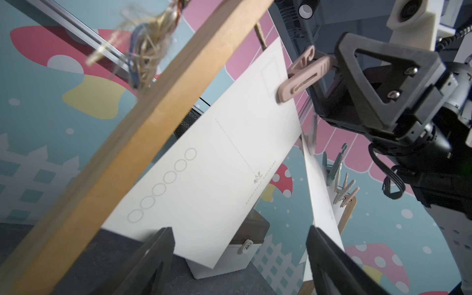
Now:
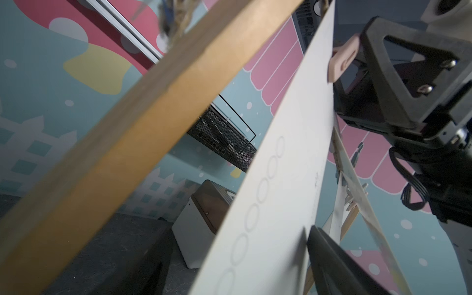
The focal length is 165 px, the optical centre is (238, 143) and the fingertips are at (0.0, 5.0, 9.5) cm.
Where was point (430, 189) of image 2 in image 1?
[406, 178]
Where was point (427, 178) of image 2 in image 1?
[403, 168]
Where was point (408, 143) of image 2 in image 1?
[383, 141]
